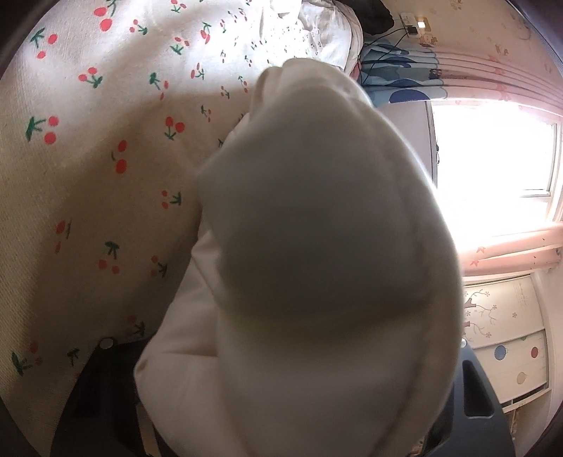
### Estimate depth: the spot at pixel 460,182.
41.6 in

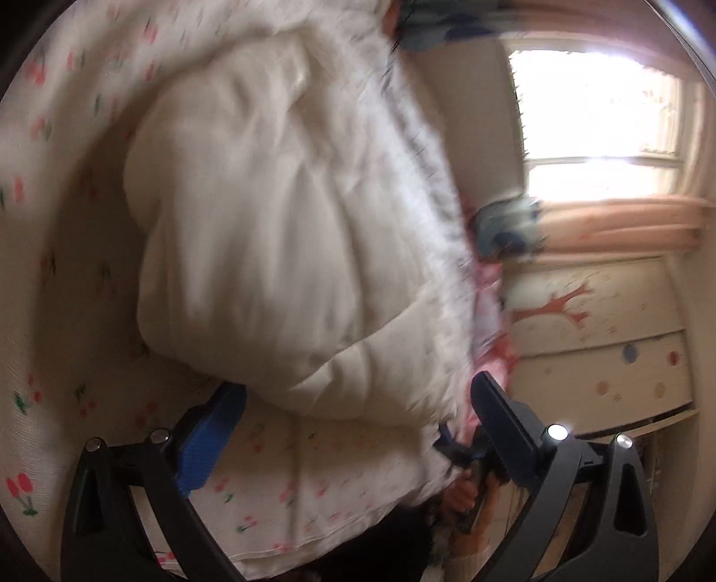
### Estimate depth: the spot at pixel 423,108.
29.4 in

